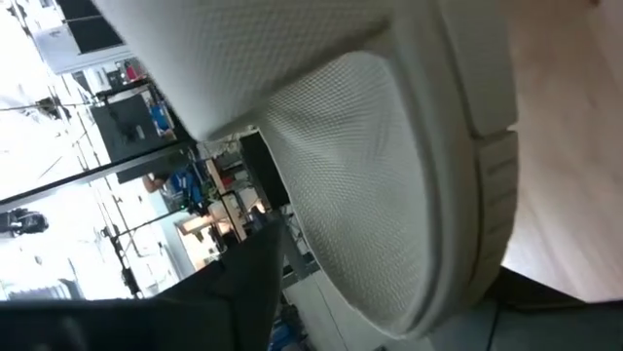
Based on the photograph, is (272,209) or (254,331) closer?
(254,331)

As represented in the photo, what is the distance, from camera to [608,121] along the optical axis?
8.6 cm

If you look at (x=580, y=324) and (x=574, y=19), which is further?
(x=574, y=19)

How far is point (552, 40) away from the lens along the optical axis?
0.090m

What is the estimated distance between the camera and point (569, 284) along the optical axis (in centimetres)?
11.8

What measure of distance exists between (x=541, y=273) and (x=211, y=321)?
0.135 meters

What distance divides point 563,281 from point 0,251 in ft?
13.457

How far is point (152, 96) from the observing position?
9.053ft

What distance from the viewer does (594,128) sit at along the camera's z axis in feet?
0.295

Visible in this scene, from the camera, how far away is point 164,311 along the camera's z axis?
0.114 feet

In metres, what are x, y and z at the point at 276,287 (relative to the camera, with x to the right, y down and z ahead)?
(-0.010, 0.030, 0.087)

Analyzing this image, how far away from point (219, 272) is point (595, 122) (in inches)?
4.29

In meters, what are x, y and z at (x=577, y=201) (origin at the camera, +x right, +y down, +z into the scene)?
(0.087, 0.008, 0.103)

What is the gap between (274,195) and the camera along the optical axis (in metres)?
2.444

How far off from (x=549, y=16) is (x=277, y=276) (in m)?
0.106

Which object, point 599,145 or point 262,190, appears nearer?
point 599,145

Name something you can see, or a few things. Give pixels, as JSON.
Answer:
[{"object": "slide", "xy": [390, 195]}]

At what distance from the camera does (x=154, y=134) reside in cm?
275.3
